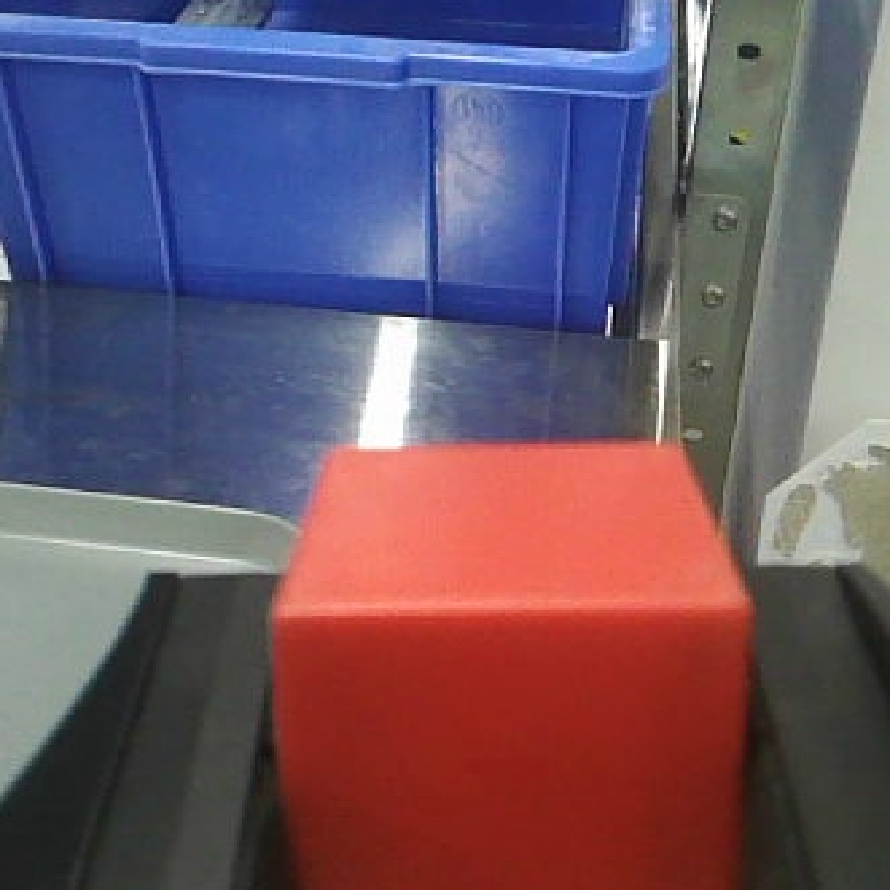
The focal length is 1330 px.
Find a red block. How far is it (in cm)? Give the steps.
Position in the image: (514, 625)
Edge pixels: (275, 716), (743, 716)
Size in pixels = 743 − 275 = 468 px
Physical size ≈ 3.2 cm
Depth = focal length × physical size ÷ size in pixels = 1330 × 3.2 ÷ 468 = 9.1 cm
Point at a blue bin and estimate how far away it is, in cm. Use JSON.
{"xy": [418, 143], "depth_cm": 61.2}
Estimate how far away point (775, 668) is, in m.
0.094
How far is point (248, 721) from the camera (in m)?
0.091
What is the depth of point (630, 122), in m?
0.604
